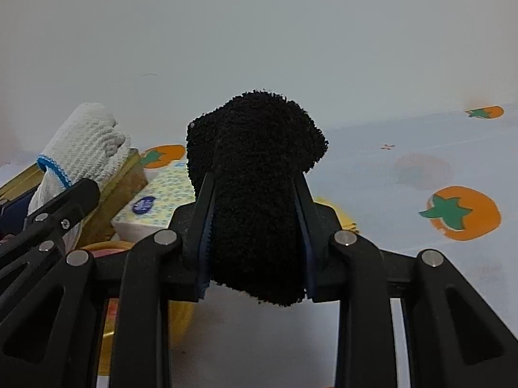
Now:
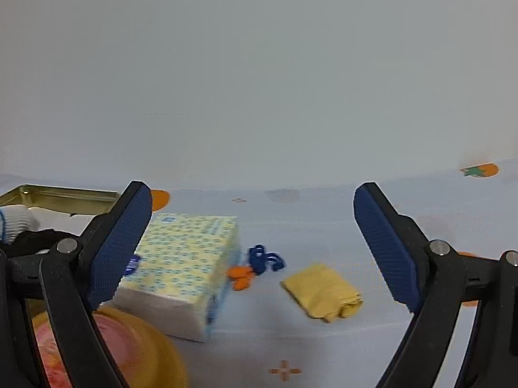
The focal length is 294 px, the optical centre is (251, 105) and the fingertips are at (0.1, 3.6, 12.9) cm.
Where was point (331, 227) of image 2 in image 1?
[330, 166]
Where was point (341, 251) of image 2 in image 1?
[339, 185]
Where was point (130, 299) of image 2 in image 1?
[140, 234]
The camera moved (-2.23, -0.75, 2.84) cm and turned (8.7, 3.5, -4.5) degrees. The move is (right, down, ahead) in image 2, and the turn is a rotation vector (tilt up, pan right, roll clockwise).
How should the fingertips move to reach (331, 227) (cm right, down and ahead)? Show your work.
Match in image 1: (330, 166)
Lens distortion: too large to triangulate
Estimated depth ≈ 32.8 cm
Right of the camera ≈ 9.8 cm
Down from the camera ≈ 15.0 cm
From the fingertips = (right, down, depth) - fingertips = (9.8, 15.0, 32.8) - (0.1, 3.6, 12.9) = (9.7, 11.4, 19.9) cm
Would closing now pinch that exact spot? no
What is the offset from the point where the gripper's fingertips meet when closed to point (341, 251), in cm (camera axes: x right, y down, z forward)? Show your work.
Match in image 1: (339, 185)
Lens distortion: too large to triangulate
Estimated depth ≈ 28.0 cm
Right of the camera ≈ 9.7 cm
Down from the camera ≈ 15.8 cm
From the fingertips = (right, down, depth) - fingertips = (9.7, 15.8, 28.0) - (0.1, 3.6, 12.9) = (9.6, 12.2, 15.1) cm
Would closing now pinch that exact spot? no
